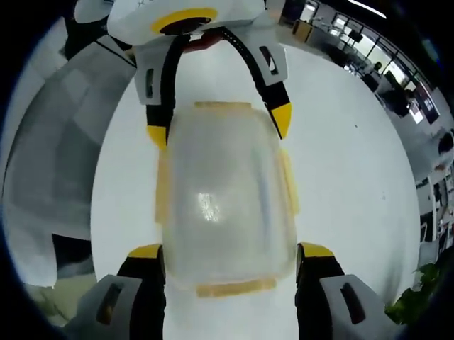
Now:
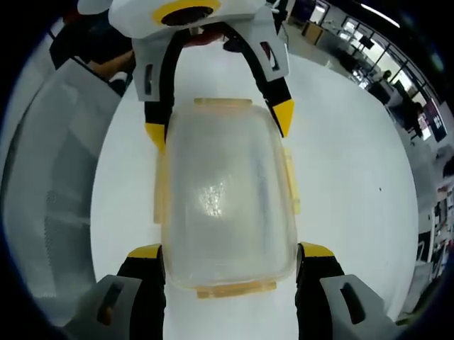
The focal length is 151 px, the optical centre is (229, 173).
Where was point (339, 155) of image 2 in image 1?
[305, 94]
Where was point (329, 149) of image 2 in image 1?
[295, 89]
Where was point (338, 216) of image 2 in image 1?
[309, 127]
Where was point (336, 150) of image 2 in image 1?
[302, 91]
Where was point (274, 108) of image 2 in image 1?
on the gripper
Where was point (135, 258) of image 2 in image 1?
on the gripper
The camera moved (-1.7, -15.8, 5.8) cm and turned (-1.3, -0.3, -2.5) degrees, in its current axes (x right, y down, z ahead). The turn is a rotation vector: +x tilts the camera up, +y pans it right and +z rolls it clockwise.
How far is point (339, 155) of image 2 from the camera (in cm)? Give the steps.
In image 1: (305, 94)
Lens distortion: too large to triangulate
Depth by eye ≈ 23.4 cm
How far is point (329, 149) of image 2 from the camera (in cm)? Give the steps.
In image 1: (295, 89)
Lens distortion: too large to triangulate
Depth by eye ≈ 23.3 cm
